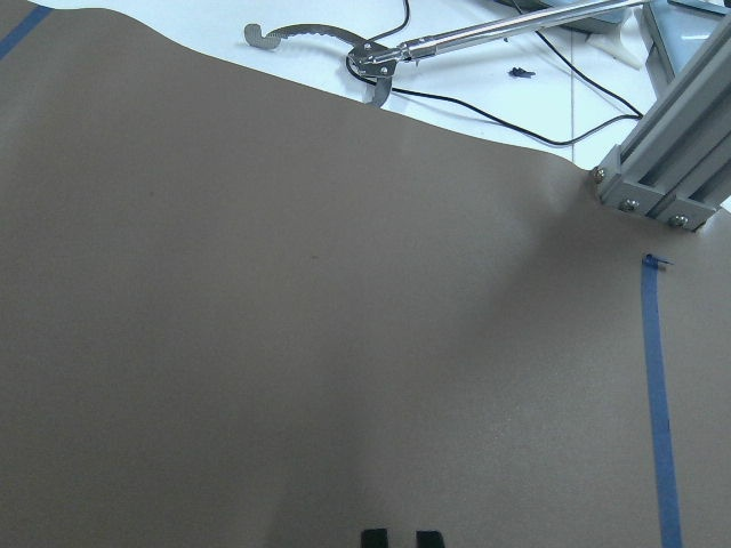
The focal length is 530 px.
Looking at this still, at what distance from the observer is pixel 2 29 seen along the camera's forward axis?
31.8 centimetres

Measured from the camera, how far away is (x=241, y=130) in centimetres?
31.1

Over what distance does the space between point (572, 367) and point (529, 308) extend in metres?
0.04

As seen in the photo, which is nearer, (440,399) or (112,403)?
(112,403)

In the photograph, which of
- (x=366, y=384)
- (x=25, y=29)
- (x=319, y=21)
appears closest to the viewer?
(x=366, y=384)

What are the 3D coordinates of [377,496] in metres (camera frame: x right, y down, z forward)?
(0.005, 0.090, 0.218)

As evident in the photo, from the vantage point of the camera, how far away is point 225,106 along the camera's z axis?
319 mm

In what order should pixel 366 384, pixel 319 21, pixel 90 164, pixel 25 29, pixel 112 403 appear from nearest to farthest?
pixel 112 403
pixel 366 384
pixel 90 164
pixel 25 29
pixel 319 21

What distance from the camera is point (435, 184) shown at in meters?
0.32

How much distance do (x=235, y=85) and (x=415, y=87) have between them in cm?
24.6

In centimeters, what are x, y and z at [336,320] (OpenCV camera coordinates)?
(-1.4, 2.1, 25.8)

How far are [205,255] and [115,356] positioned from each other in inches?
2.49

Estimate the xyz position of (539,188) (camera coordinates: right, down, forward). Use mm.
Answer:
(108, -55, 331)

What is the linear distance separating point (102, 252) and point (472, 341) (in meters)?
0.18

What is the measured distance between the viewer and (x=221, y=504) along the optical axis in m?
0.21

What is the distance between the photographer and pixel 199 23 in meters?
0.52

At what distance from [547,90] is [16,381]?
0.55m

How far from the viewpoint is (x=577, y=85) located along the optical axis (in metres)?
0.58

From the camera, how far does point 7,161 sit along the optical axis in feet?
0.88

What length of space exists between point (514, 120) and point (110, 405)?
1.495ft

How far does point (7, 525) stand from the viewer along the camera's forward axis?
0.19m

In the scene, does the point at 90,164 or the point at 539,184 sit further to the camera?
the point at 539,184

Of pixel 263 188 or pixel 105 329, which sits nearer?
pixel 105 329
